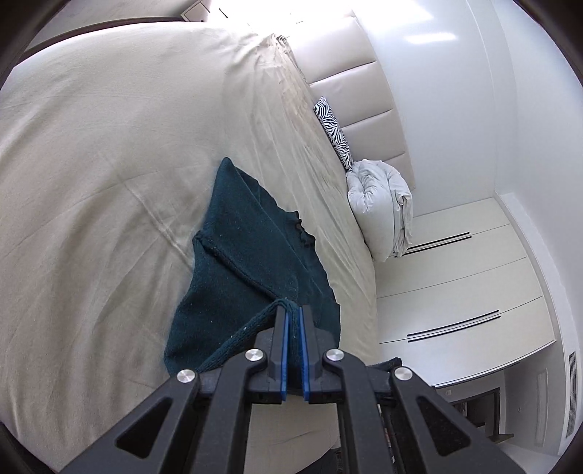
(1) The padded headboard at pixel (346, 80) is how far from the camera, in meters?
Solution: Roughly 1.193 meters
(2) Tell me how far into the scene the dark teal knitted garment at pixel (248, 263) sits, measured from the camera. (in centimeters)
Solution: Roughly 28.0 centimeters
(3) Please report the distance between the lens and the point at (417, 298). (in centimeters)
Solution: Roughly 176.0 centimeters
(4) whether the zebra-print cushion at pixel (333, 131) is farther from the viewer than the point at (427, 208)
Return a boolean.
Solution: False
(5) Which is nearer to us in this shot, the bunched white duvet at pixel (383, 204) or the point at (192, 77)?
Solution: The point at (192, 77)
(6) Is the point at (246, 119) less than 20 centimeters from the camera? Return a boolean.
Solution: False
